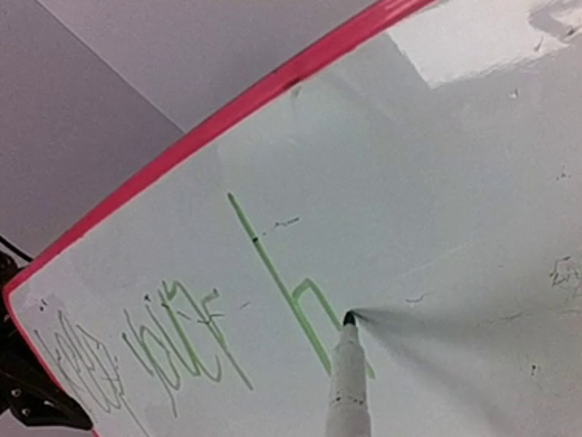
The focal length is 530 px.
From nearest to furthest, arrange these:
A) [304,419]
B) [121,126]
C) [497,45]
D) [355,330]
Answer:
[497,45]
[355,330]
[304,419]
[121,126]

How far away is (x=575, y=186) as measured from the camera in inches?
3.65

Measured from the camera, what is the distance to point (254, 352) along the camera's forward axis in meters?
0.174

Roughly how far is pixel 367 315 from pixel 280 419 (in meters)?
0.071

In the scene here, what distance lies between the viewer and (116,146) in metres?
0.831

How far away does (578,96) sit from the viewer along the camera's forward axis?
0.085 meters

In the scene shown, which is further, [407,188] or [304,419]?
[304,419]

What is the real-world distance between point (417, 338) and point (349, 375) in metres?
0.025

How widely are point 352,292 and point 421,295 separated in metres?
0.020

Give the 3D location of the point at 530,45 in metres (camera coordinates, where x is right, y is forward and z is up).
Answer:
(0.043, 0.086, 0.031)

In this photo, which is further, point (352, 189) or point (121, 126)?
point (121, 126)

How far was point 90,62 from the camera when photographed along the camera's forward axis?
80.5 cm

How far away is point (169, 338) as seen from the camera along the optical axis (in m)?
0.204

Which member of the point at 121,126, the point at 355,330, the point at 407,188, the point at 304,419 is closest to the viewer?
the point at 407,188

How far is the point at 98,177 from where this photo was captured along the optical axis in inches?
31.95

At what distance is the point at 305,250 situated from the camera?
140mm

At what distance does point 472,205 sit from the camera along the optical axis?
10.7cm

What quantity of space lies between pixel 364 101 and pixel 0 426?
820mm

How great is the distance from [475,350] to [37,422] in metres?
0.351

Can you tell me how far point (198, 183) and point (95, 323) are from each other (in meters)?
0.127

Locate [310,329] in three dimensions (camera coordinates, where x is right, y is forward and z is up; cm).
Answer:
(0.5, 15.4, -3.2)

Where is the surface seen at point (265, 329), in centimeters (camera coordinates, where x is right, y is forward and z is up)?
(-0.8, 16.5, -3.5)

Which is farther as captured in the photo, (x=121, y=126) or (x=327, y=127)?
(x=121, y=126)
